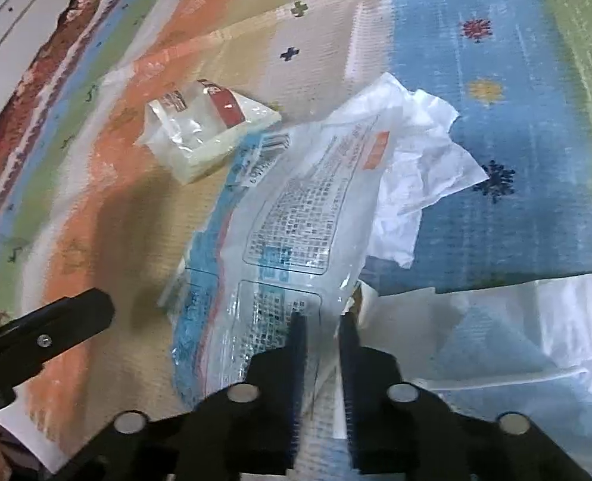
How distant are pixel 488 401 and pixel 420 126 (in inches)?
5.27

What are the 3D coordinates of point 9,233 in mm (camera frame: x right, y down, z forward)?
(-413, -8, 408)

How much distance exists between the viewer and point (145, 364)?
21.1 cm

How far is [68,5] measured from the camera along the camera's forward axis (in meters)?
0.830

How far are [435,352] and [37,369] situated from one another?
16.5cm

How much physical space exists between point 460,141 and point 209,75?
230mm

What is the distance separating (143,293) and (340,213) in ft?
0.537

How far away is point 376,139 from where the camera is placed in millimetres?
151

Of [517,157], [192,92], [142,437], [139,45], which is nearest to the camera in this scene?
[142,437]

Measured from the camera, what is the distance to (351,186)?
0.140 meters

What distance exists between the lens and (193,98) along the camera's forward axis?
20.9 cm

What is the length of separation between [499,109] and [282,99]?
0.145 metres

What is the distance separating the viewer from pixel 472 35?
0.633ft

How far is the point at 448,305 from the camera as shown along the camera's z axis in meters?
0.147

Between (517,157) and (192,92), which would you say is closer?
(517,157)

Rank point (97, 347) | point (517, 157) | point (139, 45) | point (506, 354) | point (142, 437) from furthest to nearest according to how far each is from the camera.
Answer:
point (139, 45) → point (97, 347) → point (517, 157) → point (506, 354) → point (142, 437)

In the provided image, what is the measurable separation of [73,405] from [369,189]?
0.899 feet

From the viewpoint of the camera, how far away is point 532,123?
0.521ft

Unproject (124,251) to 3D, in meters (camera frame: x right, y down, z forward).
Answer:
(-0.133, 0.009, 0.262)

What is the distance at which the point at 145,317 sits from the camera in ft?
0.741

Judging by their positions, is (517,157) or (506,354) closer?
(506,354)

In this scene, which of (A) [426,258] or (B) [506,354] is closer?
(B) [506,354]

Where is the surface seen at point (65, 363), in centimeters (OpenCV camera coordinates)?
(-19.7, 10.3, 25.3)
